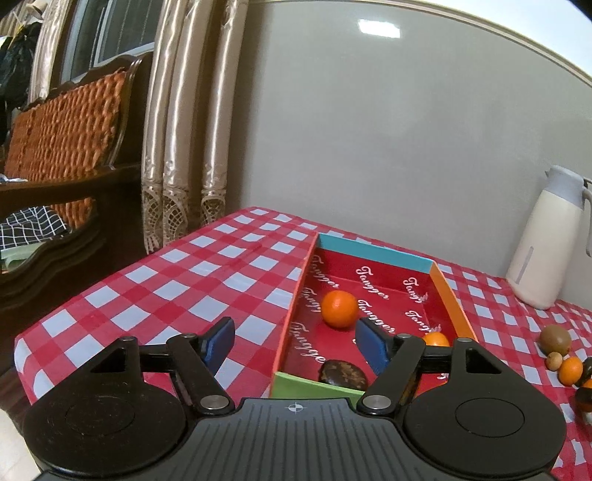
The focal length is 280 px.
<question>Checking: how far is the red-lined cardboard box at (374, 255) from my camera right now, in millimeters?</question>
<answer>Its depth is about 348 millimeters.</answer>
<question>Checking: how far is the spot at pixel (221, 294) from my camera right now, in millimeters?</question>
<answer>Its depth is about 296 millimeters.</answer>
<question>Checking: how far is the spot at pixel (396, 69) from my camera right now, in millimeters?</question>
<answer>Its depth is about 434 millimeters.</answer>
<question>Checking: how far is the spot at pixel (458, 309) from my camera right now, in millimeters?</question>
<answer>Its depth is about 241 millimeters.</answer>
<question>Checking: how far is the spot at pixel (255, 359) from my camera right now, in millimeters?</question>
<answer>Its depth is about 221 millimeters.</answer>
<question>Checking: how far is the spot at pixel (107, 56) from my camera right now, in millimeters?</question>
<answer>Its depth is about 786 millimeters.</answer>
